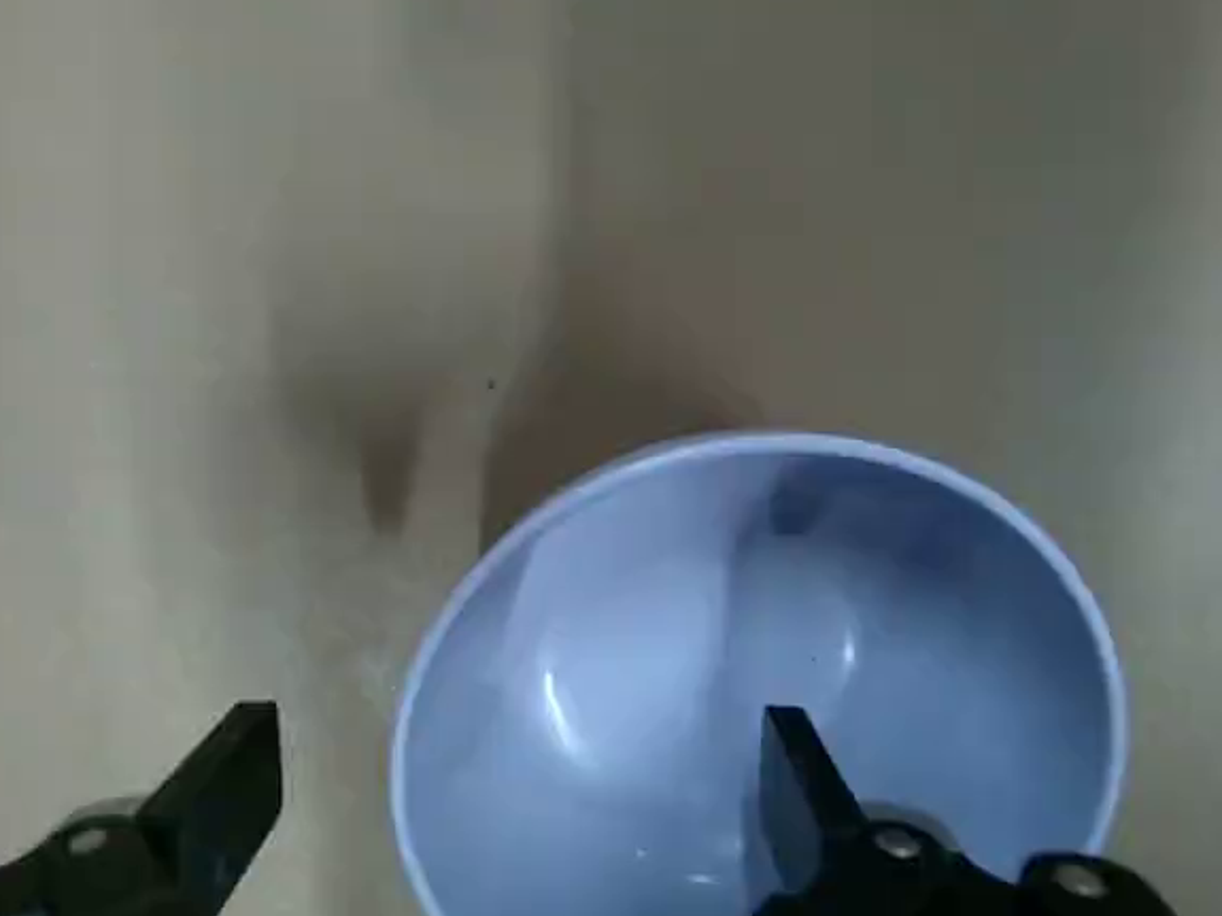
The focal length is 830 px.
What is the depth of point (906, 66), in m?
0.169
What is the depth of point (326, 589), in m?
0.197
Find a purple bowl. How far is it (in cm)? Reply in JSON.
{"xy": [611, 608], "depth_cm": 18.9}
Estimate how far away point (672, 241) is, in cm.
17.8
